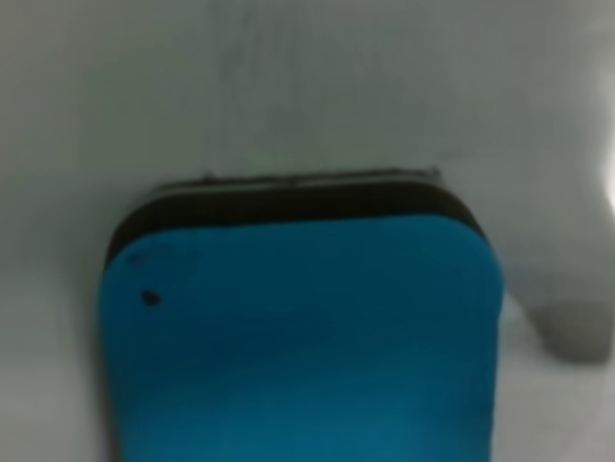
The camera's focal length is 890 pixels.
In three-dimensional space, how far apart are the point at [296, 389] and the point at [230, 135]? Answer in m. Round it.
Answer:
About 0.03 m.
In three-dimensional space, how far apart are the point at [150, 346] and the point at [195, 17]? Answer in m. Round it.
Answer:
About 0.04 m.
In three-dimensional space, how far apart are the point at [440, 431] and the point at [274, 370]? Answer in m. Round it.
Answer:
About 0.02 m.
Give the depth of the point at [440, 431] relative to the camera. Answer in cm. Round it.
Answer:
About 12 cm.
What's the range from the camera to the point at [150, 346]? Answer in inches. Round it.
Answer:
About 4 in.
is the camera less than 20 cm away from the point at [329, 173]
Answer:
Yes.
